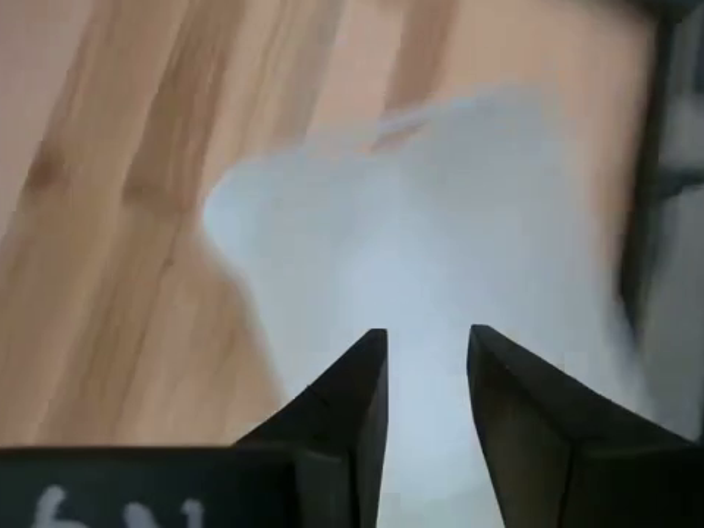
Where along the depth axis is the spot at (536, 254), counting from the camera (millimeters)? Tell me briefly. The camera is separated from the spot at (536, 254) by 336 millimeters.
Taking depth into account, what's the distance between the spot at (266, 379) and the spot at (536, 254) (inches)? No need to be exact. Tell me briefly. The Euclidean distance from the spot at (266, 379) to the spot at (536, 254) measures 8 inches.
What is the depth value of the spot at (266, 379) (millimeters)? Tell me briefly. The camera is separated from the spot at (266, 379) by 299 millimeters.
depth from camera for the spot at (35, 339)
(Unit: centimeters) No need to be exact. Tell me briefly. The distance from the camera to the spot at (35, 339) is 26 centimeters.
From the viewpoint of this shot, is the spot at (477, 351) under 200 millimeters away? Yep
